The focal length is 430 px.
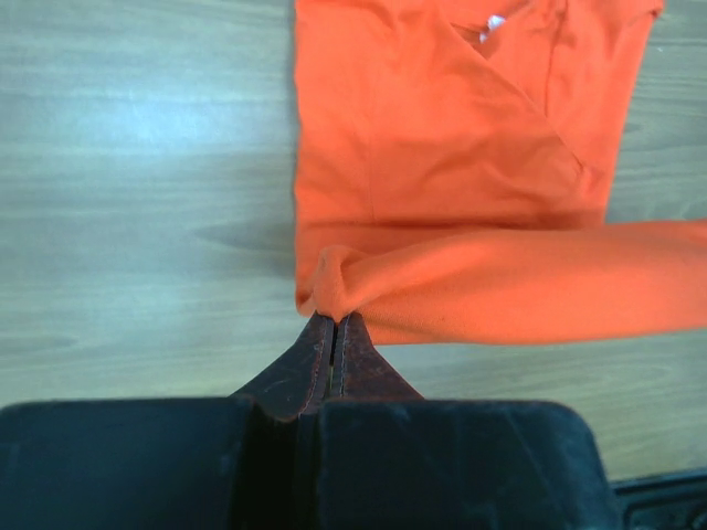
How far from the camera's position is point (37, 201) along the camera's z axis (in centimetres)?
25.0

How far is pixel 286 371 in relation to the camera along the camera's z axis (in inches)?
3.59

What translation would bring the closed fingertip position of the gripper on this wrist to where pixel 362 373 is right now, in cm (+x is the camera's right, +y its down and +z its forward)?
(0.7, 0.5, -6.0)

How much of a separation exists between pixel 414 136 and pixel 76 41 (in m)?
0.202

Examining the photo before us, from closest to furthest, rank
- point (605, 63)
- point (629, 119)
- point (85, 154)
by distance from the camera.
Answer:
1. point (85, 154)
2. point (605, 63)
3. point (629, 119)

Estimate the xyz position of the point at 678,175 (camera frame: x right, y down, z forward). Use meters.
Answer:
(0.254, -0.076, 0.337)

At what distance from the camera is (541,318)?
17.2cm

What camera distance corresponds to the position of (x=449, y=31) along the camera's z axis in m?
0.255

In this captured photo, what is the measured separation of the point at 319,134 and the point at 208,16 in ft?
0.295

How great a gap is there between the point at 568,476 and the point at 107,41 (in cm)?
29.5

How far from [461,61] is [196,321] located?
239 millimetres

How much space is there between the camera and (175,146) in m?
0.258

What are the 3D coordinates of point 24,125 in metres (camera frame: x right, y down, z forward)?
(-0.186, -0.082, 0.240)

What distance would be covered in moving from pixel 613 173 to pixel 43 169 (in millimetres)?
381

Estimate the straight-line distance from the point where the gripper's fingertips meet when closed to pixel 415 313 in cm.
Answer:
2.8

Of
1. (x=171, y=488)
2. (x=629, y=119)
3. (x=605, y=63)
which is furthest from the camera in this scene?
(x=629, y=119)

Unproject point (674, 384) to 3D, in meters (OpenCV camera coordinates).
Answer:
(0.293, 0.105, 0.394)

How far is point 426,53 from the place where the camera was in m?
0.268

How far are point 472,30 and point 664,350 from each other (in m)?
0.320

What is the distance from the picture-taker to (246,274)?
0.943 feet

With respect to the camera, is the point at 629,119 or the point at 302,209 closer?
the point at 302,209

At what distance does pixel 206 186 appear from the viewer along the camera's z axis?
0.268m

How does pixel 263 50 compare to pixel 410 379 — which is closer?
pixel 263 50

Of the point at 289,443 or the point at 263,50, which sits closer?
the point at 289,443

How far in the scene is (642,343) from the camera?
37.4 centimetres

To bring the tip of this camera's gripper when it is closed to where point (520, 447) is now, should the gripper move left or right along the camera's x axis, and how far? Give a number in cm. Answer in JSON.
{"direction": "right", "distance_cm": 1.8}

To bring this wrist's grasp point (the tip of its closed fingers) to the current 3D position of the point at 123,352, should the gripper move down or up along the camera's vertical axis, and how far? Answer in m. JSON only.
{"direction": "down", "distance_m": 0.038}
